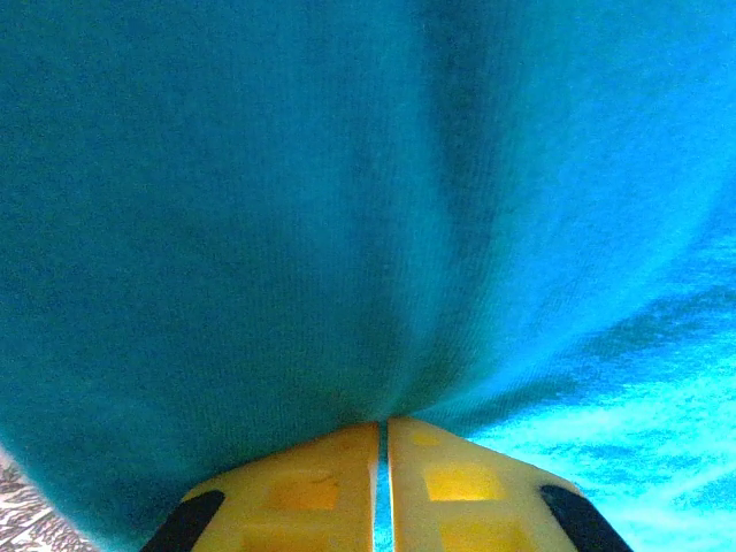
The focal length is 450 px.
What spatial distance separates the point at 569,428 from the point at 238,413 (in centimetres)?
7.1

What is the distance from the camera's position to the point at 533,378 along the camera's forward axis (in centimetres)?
9.3

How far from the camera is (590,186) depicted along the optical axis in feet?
0.238

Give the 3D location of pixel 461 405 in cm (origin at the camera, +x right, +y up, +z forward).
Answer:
(1.8, -2.6, 9.2)

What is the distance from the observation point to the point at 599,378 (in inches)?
3.65

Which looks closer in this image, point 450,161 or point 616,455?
point 450,161

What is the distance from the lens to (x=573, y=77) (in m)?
0.062

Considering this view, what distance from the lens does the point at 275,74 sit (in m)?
0.054

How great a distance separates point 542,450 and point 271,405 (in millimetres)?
63

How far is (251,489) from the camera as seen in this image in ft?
0.212

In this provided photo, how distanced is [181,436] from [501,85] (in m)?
0.073

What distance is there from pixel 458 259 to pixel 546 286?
20 mm

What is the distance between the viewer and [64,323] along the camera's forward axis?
60mm

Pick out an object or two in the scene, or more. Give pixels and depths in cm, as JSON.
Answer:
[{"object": "inside-out t-shirt", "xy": [345, 207], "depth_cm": 6.4}]

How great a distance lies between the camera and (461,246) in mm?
71

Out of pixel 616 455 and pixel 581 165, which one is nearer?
pixel 581 165

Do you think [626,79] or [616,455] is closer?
[626,79]

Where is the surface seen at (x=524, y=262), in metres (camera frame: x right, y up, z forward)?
(0.026, 0.002, 0.076)
